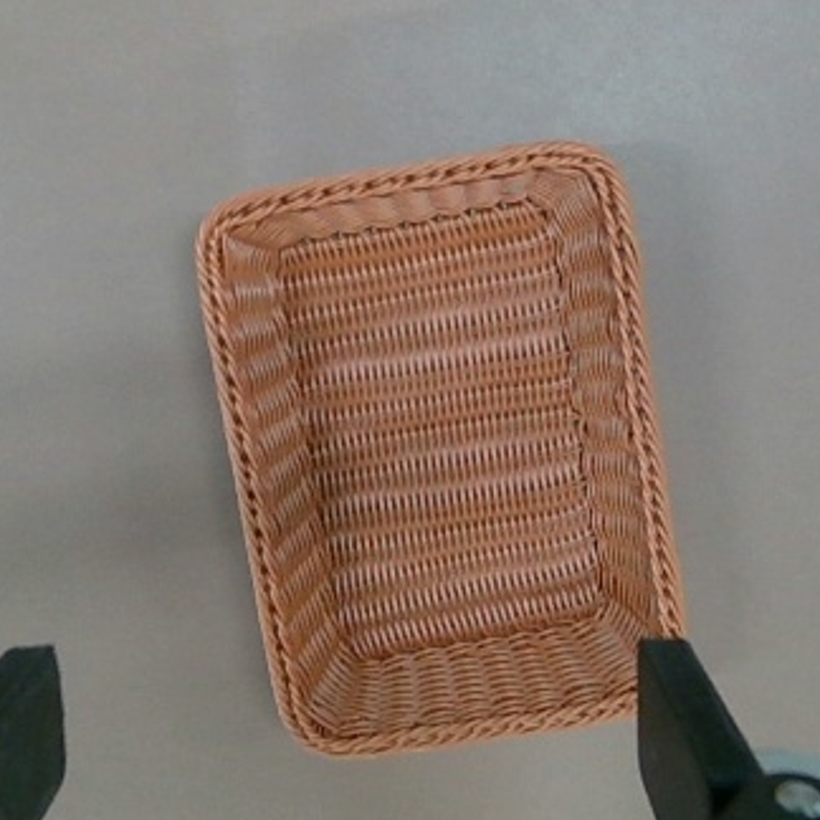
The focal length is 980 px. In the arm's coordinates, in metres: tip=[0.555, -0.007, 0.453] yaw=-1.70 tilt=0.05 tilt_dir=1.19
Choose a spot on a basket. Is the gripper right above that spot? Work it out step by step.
Basket: pixel (428, 335)
Spot straight below the gripper: (429, 325)
Error right in the picture: about 0.000 m
Error up in the picture: about -0.006 m
Picture right, in the arm's axes = (cos(yaw), sin(yaw)) = (cos(-1.70), sin(-1.70)) = (-0.129, -0.992)
Picture up, in the arm's axes = (-sin(yaw), cos(yaw)) = (0.992, -0.129)
Move = error right * picture right + error up * picture up = 0.000 * (-0.129, -0.992) + (-0.006) * (0.992, -0.129) = (-0.006, 0.001) m
Goal = tip + move = (0.555, -0.007) + (-0.006, 0.001) = (0.549, -0.006) m
Length of the move = sqrt((-0.006)^2 + 0.001^2) = 0.006 m
Lined up (within 0.02 m)? 0.006 < 0.02, so yes
